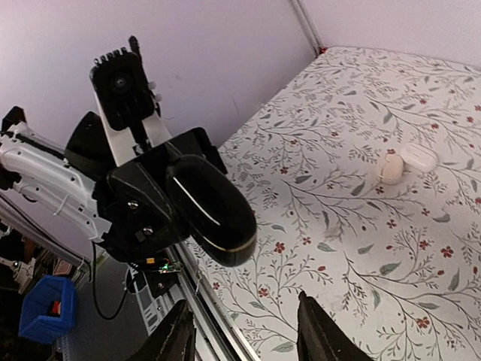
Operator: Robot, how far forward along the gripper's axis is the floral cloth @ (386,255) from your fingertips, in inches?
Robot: 6.4
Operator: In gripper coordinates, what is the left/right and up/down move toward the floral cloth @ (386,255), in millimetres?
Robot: right: 195, down: 133
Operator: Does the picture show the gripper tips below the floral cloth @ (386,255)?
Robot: yes
